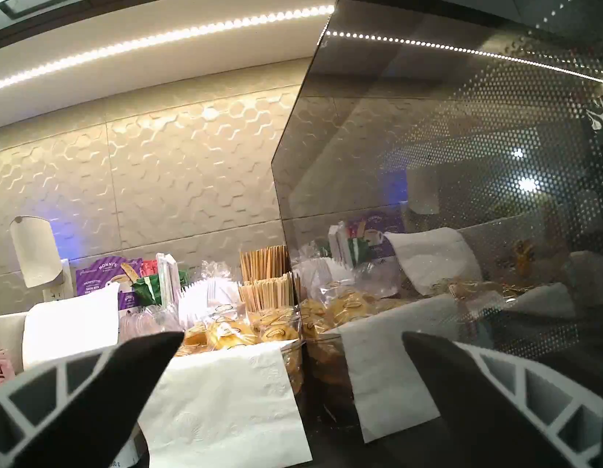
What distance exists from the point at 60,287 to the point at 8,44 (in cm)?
48.1

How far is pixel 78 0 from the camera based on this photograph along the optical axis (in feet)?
1.448

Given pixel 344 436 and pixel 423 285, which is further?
pixel 344 436

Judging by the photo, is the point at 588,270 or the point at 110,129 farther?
the point at 110,129

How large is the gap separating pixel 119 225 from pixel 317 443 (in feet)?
2.058

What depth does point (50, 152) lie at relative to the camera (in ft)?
2.495

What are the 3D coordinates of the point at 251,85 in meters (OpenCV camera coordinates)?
(-0.112, -0.339, 0.800)

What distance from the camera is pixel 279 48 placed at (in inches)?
28.96

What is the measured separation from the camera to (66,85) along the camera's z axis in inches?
26.45

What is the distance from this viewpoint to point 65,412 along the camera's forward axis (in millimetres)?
65

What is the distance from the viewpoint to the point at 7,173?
2.461ft

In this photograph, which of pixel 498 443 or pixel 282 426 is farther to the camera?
pixel 282 426

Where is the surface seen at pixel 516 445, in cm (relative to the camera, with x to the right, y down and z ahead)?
(4.4, 4.2, 6.4)

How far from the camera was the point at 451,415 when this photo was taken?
0.292ft

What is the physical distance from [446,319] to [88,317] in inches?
22.49

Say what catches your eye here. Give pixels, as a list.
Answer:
- door [511,187]

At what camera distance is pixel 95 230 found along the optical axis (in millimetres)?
749

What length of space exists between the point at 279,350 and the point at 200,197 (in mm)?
508
